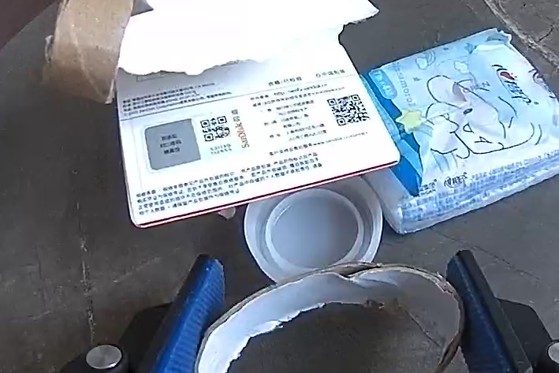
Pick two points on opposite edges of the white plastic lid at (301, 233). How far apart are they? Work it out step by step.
Actual size ≈ 4.1 cm
Endpoints: (247, 247), (382, 214)
Apparent size = √((382 - 247)² + (247 - 214)²) = 139 px
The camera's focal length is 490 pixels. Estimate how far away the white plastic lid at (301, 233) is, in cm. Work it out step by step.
Depth = focal length · actual size / apparent size = 490 · 4.1 / 139 = 14.5 cm
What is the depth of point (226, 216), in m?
0.153
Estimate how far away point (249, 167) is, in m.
0.126
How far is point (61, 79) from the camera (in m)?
0.100
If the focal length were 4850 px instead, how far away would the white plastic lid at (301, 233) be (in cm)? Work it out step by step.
Depth = focal length · actual size / apparent size = 4850 · 4.1 / 139 = 143.1 cm
